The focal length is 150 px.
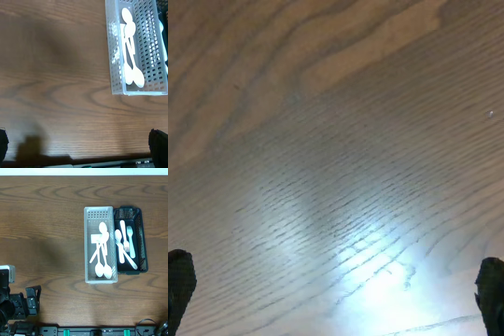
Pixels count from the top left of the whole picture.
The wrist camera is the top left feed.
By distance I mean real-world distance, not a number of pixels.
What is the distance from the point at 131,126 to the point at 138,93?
0.13 metres

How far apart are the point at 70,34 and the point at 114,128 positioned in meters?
0.30

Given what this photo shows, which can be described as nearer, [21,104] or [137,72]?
[21,104]

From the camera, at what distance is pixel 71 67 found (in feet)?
1.40

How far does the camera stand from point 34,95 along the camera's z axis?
383mm

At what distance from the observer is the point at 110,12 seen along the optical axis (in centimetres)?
45.6

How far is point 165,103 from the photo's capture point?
1.619ft

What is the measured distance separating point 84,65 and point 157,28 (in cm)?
22.2

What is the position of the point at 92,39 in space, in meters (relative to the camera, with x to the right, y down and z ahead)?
(0.026, -0.135, 0.462)

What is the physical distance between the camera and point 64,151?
37.8 centimetres

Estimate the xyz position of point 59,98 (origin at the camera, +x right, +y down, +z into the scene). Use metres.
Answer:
(-0.067, 0.039, 0.400)

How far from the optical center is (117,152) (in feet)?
1.37

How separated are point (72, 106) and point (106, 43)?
0.22 m

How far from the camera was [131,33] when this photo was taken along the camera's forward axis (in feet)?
1.62

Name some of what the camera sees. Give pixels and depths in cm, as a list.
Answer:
- spoons [133, 70]: 46.8 cm

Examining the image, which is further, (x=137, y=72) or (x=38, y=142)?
(x=137, y=72)

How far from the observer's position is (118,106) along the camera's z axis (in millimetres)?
445

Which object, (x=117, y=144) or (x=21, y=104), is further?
(x=117, y=144)
